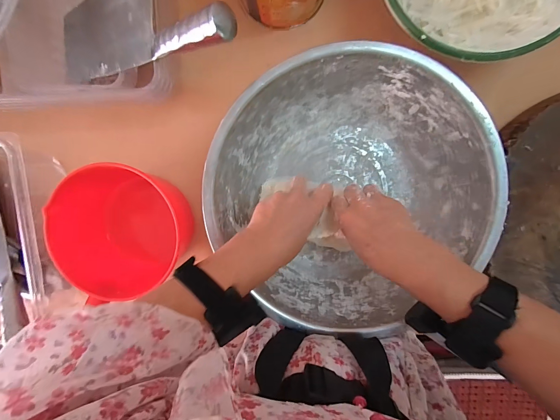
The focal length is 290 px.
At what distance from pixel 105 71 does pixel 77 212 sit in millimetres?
194

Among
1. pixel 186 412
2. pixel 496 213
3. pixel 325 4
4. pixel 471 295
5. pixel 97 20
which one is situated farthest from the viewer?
pixel 325 4

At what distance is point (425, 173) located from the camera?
41.9 centimetres

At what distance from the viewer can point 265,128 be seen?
404 millimetres

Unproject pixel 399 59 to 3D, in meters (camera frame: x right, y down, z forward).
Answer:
(0.132, -0.166, 0.317)

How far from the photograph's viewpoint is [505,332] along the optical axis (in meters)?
0.22

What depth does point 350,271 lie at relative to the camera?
1.449 feet

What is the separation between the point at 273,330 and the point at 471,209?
28.5cm

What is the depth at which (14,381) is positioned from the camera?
187 millimetres

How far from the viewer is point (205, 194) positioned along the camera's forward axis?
1.143 feet

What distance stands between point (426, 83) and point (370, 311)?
0.949 ft

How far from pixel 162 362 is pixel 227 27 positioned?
280 millimetres

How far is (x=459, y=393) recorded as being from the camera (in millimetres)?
462

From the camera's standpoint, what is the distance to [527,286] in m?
0.40

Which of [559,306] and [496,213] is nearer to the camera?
[496,213]

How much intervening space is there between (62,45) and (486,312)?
2.050ft

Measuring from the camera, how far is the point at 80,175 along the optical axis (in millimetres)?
395

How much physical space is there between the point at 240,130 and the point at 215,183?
0.244 feet

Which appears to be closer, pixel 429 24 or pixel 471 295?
pixel 471 295

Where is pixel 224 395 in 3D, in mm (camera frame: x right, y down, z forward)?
(-32, 108, 167)

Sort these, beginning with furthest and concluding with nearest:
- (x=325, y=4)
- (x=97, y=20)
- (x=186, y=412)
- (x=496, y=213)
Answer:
(x=325, y=4), (x=97, y=20), (x=496, y=213), (x=186, y=412)

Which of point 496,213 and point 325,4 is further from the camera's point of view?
point 325,4

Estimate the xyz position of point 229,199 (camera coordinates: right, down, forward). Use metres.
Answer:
(-0.069, -0.014, 0.392)
